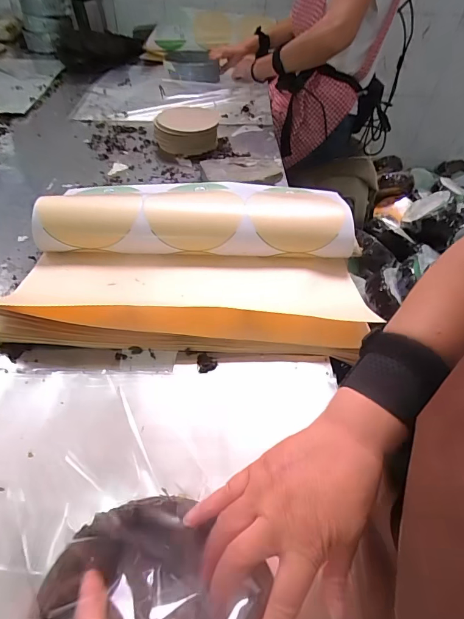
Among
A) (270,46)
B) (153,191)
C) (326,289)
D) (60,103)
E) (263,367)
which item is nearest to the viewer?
(263,367)

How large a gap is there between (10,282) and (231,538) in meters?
0.51

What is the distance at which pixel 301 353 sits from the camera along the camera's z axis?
481 millimetres

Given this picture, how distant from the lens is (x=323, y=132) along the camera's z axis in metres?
1.06

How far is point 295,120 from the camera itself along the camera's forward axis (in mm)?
1049

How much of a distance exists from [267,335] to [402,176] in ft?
3.66

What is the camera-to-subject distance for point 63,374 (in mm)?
448

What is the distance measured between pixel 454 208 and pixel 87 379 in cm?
118.3

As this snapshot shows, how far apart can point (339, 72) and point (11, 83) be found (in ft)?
3.15

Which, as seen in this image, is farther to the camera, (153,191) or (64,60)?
(64,60)

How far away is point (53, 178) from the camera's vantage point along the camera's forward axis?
79.6 cm

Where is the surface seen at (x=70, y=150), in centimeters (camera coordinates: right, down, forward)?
(-38.0, -37.4, 88.8)

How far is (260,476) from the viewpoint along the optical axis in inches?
10.94

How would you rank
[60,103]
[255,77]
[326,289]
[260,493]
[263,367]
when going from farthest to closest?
1. [60,103]
2. [255,77]
3. [326,289]
4. [263,367]
5. [260,493]

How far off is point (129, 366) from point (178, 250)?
213mm

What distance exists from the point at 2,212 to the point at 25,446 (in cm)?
50.7

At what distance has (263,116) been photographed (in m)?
1.05

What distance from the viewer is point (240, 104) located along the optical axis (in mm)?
1036

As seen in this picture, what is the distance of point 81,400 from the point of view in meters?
0.42

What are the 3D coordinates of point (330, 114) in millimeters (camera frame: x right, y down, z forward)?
(270, -534, 1032)

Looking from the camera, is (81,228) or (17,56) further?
(17,56)

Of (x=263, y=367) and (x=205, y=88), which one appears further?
(x=205, y=88)

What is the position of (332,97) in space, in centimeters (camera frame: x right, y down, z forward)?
(26.8, -56.7, 100.5)
